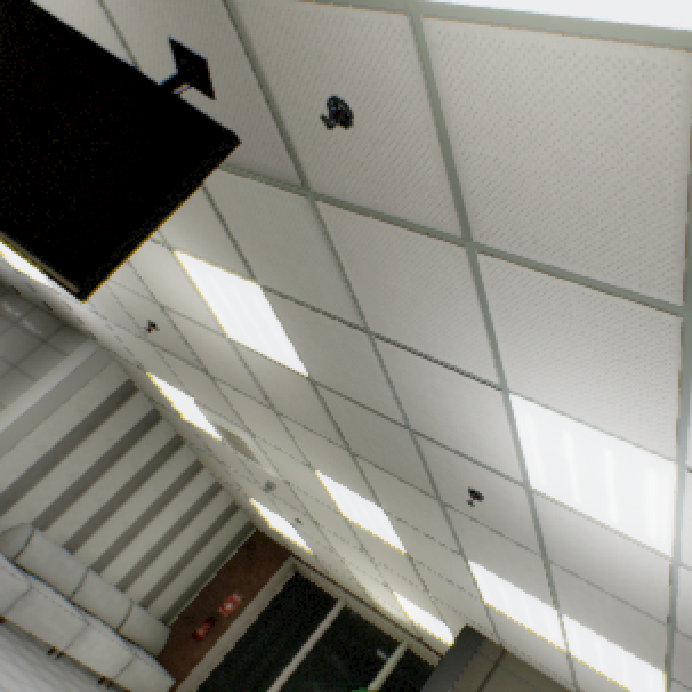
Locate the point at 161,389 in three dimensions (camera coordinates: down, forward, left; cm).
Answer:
(60, 996, 230)

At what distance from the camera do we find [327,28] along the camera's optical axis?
2837mm

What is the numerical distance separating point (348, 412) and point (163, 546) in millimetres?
7597

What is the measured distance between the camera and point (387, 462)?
19.7 ft

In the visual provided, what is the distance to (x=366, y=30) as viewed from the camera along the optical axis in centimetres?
270

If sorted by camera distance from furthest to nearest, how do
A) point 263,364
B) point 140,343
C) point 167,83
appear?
point 140,343
point 263,364
point 167,83

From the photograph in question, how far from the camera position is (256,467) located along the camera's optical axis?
9.57m

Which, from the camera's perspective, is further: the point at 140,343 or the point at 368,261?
the point at 140,343

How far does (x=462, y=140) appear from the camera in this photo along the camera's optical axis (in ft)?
8.95

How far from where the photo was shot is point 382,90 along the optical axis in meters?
2.85

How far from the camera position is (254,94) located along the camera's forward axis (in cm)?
350

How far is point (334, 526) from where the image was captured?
9149 millimetres

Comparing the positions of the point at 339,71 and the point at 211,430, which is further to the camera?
the point at 211,430

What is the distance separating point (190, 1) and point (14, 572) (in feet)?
27.0

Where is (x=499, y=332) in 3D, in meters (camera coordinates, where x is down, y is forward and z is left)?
(-0.06, 3.46, -0.75)

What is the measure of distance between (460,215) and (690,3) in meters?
1.37

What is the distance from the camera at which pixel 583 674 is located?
6682mm

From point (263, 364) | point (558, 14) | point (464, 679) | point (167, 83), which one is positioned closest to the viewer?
point (558, 14)

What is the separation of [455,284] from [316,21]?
4.08ft

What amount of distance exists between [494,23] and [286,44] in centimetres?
106

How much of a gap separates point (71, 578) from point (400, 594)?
4.69 meters

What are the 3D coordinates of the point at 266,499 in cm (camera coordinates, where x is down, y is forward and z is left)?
(226, 1083, 109)

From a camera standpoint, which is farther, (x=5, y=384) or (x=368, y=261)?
(x=5, y=384)
